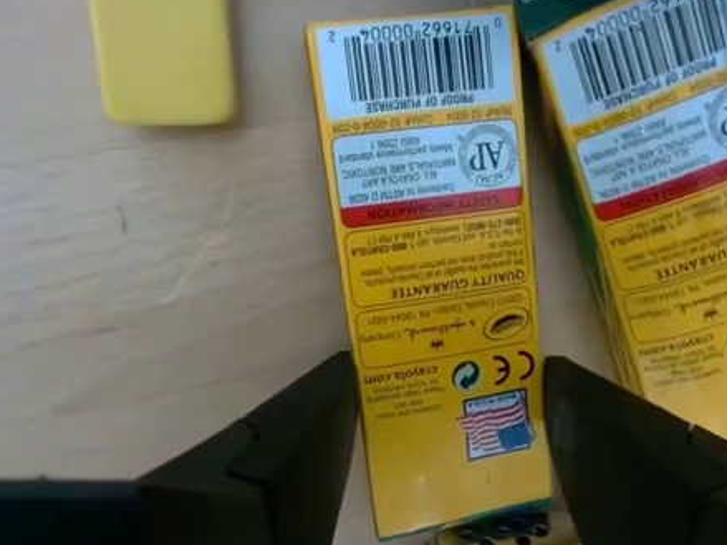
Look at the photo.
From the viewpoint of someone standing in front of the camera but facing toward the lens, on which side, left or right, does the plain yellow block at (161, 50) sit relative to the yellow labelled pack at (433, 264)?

right

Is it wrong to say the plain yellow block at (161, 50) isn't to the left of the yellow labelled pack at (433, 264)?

yes

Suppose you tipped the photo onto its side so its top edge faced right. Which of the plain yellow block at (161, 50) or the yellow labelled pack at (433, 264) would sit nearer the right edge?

the plain yellow block

